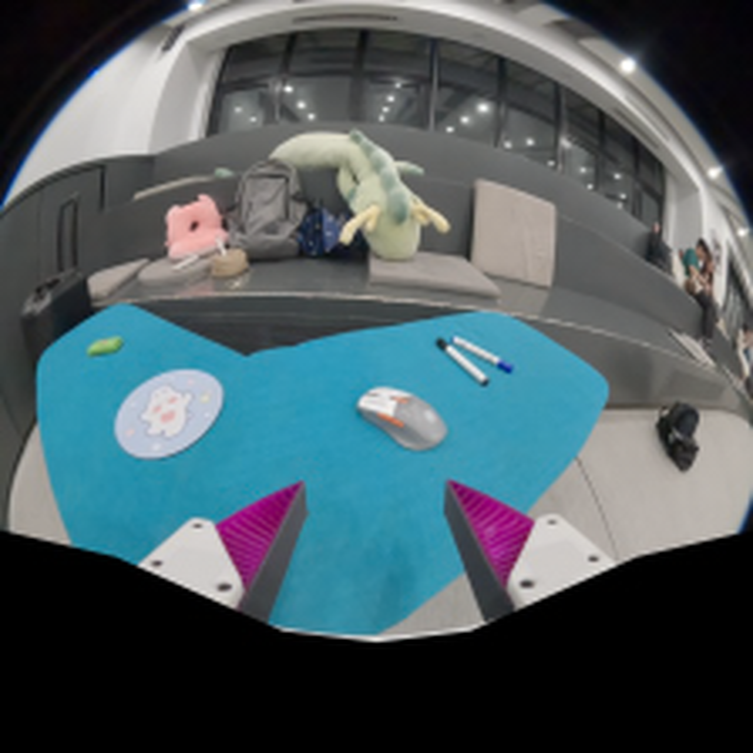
**A pointer held at the long pale soft toy seen at (391, 216) should indicate the pink soft toy seen at (193, 230). Which way in the image does it aim horizontally, right or left?**
Left

**To centre the pink soft toy seen at (193, 230) by trimming the frame, which side should I trim, right or left?**
Right

